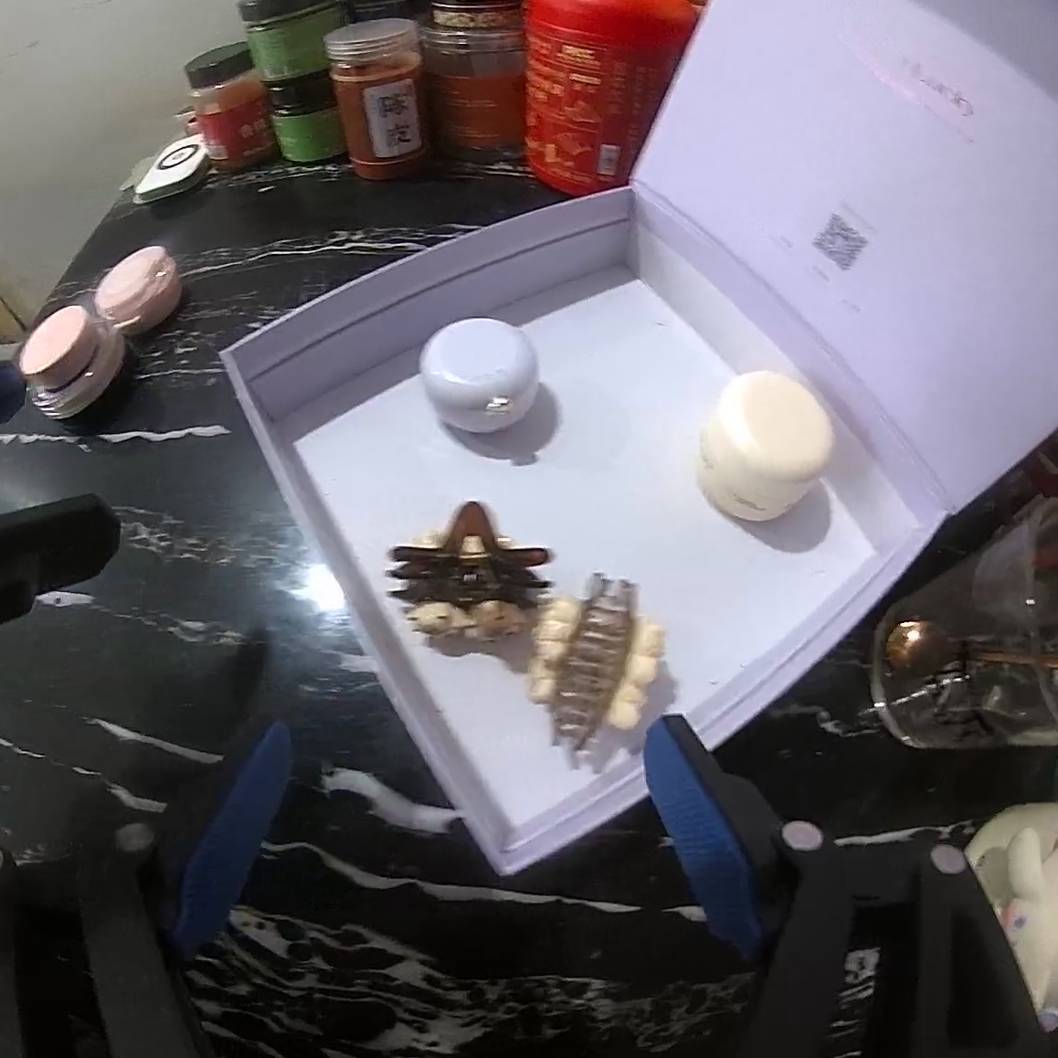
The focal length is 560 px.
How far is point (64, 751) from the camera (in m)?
0.218
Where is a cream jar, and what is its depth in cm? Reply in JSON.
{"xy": [766, 460], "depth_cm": 19.2}
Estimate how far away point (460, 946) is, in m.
0.188
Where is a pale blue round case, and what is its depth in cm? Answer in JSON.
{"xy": [481, 386], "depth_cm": 22.2}
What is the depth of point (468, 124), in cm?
30.7
